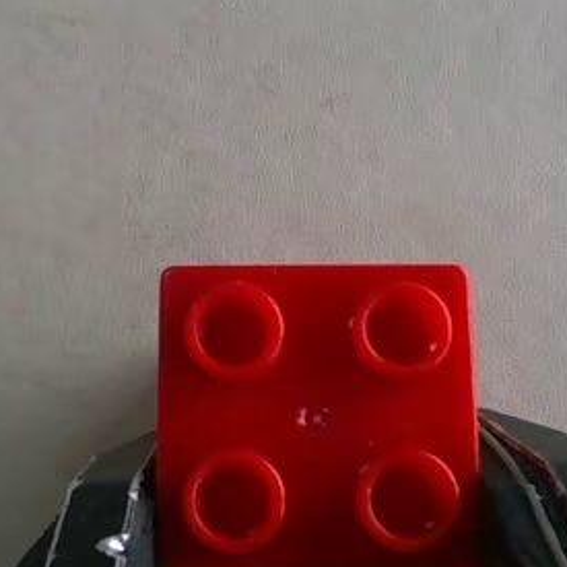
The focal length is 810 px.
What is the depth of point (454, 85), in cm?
12.0
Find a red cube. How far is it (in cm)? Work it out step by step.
Location: (320, 417)
Edges: (159, 425), (474, 422)
Size in pixels = √((474 - 159)² + (425 - 422)²) = 315 px
Physical size ≈ 3.1 cm
Depth = focal length · physical size / size in pixels = 810 · 3.1 / 315 = 8.0 cm
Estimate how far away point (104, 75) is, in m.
0.12
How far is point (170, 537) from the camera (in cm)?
7.9
